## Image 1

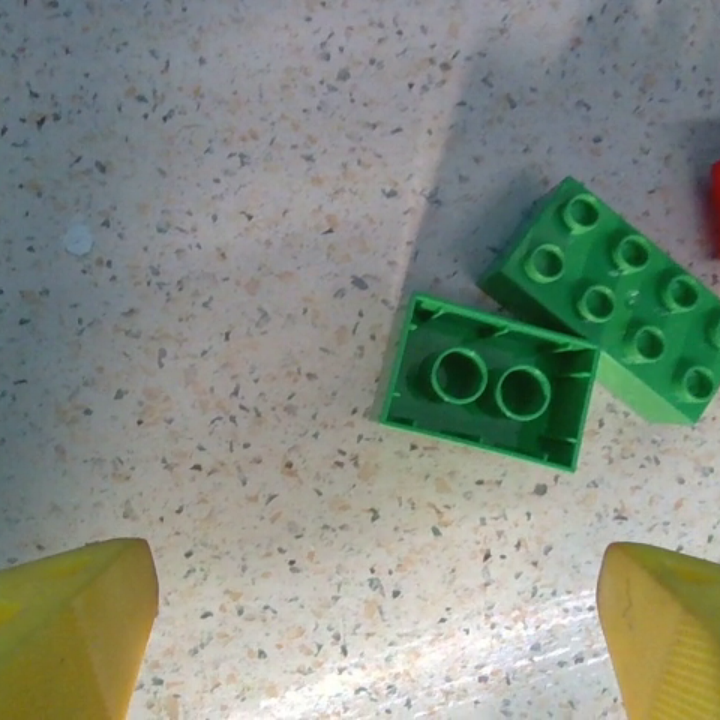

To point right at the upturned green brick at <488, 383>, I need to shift 2.7cm to the right and 0.4cm up.
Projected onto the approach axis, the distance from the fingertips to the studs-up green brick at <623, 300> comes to 6.9cm.
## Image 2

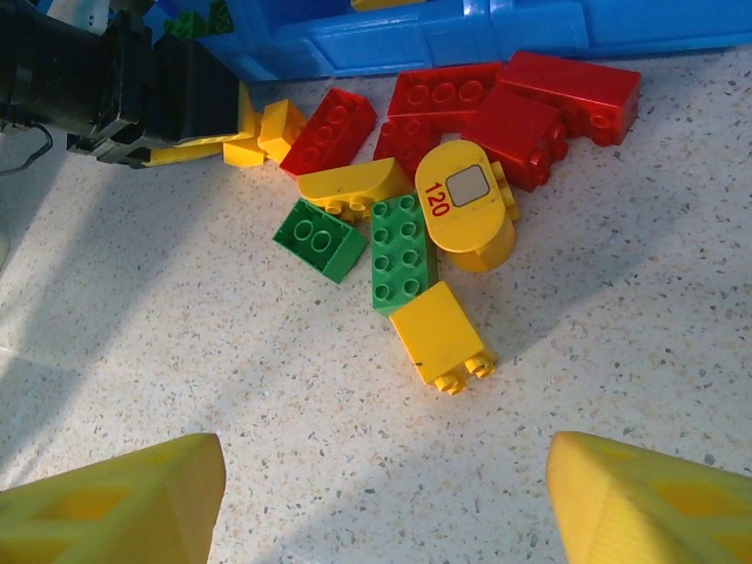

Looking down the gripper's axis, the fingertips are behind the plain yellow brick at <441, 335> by 10.9cm.
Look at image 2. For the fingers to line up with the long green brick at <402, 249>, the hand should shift 1.1cm to the right.
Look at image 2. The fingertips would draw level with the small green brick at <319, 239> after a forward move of 18.7cm.
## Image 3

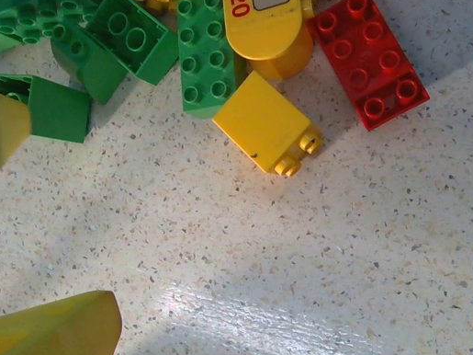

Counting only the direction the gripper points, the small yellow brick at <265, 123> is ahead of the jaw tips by 9.2cm.
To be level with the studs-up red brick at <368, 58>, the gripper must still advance 10.9cm.
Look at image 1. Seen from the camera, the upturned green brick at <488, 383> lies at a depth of 14.0cm.
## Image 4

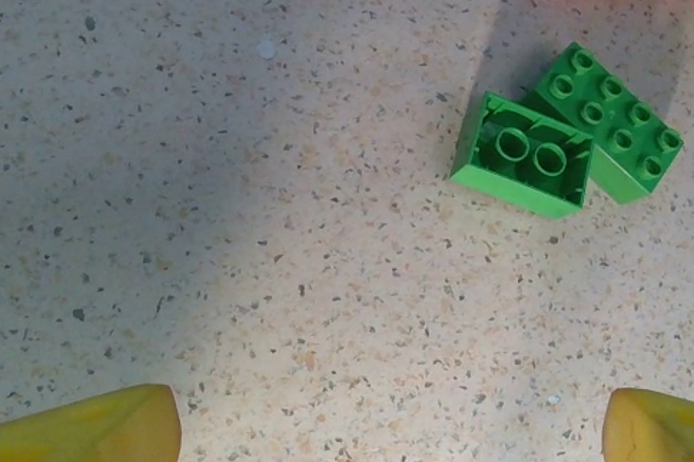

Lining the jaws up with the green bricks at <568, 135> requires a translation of 6.9cm to the right and 0.1cm up.
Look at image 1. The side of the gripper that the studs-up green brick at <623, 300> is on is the right.
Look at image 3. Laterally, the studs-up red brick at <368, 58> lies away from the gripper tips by 3.5cm to the right.
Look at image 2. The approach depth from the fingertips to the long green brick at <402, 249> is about 16.0cm.
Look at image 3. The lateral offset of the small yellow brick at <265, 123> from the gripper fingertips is 1.4cm to the left.
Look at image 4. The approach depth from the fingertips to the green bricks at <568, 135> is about 14.3cm.
